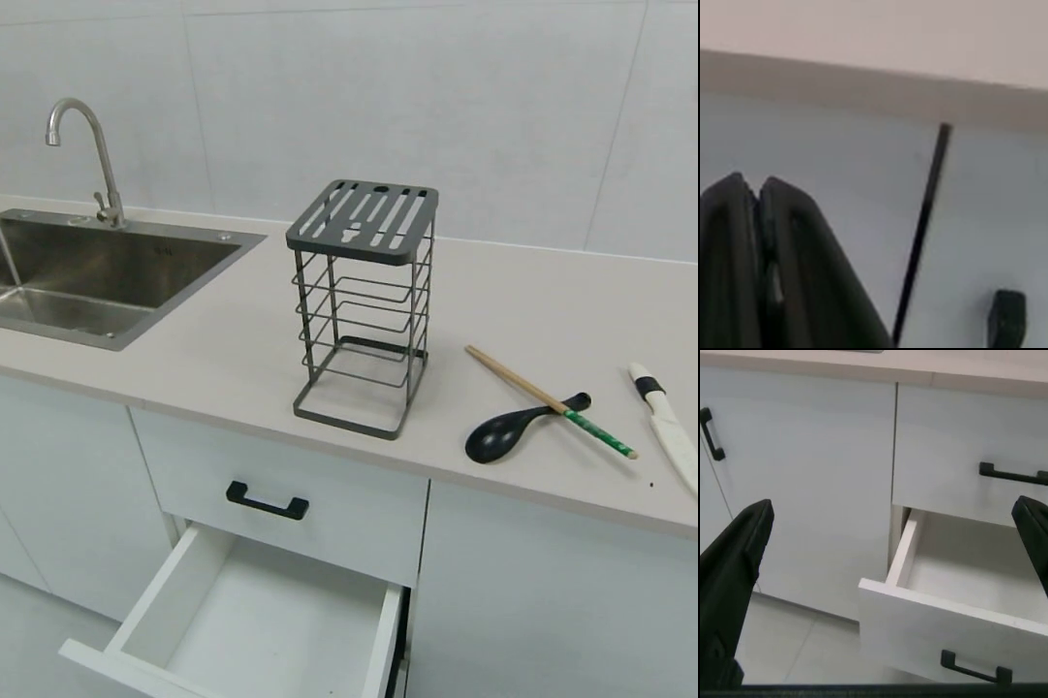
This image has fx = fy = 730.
[request] How far into the scene is the point at (1033, 1), counting from the camera?
[reply] The point at (1033, 1) has a depth from the camera of 29.8 cm.
[request] distance camera the point at (816, 31)
[reply] The estimated depth of the point at (816, 31) from the camera is 27.1 cm.
[request] Of the point at (909, 43) and the point at (907, 326), which is a longer way from the camera?
[reply] Out of the point at (909, 43) and the point at (907, 326), the one further from the camera is the point at (907, 326).
[request] I'm wondering how far the point at (909, 43) is from the point at (816, 31).
[reply] The point at (816, 31) and the point at (909, 43) sit about 3.4 cm from each other.
[request] how far between the point at (1044, 280) and the point at (991, 96)
[reply] Straight-line distance, the point at (1044, 280) to the point at (991, 96): 10.5 cm.
[request] i need the depth for the point at (1044, 280)
[reply] The range from the camera to the point at (1044, 280) is 33.5 cm.
